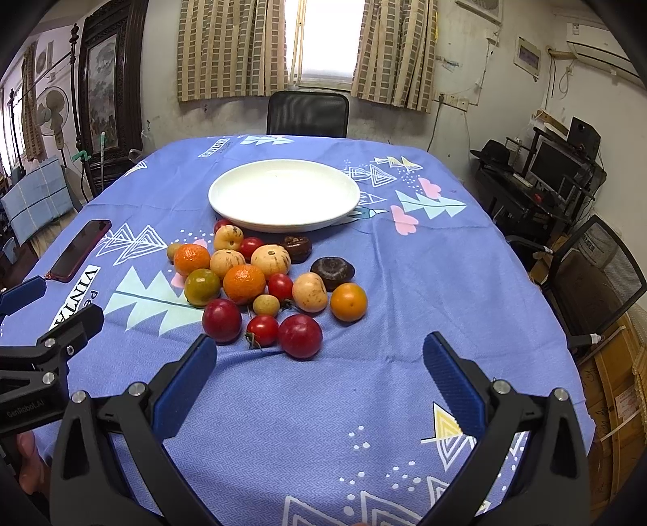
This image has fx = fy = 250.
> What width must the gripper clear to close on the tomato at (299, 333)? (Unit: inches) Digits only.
1.5
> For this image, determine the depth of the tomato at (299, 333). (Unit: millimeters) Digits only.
206
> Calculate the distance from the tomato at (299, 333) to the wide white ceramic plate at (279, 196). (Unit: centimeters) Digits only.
29.2
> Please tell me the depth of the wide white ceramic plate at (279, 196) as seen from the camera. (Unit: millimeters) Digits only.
429
